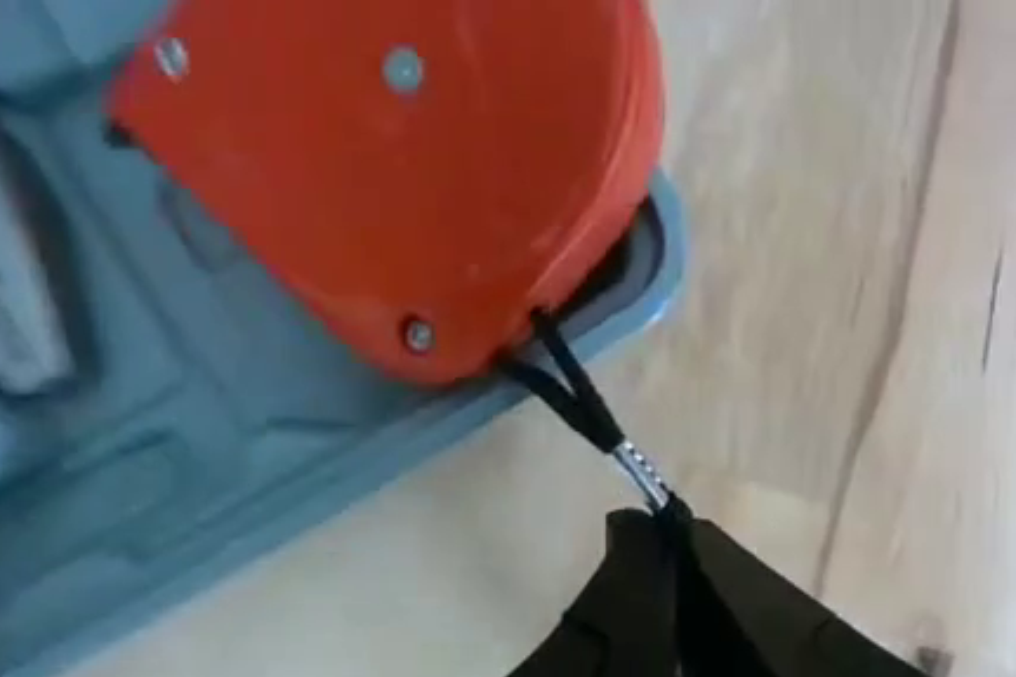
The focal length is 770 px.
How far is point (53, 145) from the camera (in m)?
0.11
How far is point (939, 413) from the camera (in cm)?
14.0
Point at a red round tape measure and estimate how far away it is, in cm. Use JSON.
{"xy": [413, 142], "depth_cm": 8.1}
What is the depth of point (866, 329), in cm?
13.8
